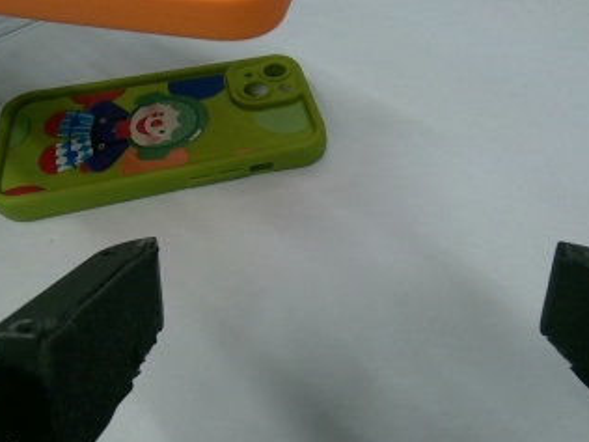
Next: point 535,271 or point 369,390, which is closer to the camera? Answer in JSON.
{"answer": "point 369,390"}
Looking at this photo, what's the depth of the green case @ 159,135 (metres)? Answer in JSON.
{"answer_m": 0.194}
Point 248,36 and point 308,364: which of them is farther from the lens? Answer in JSON.
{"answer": "point 308,364"}
From the camera, how far is point 120,55 (metres)? Answer in JSON.
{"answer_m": 0.252}
What's the distance from my viewpoint to point 433,198 (metres)? Answer in JSON.
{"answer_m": 0.180}
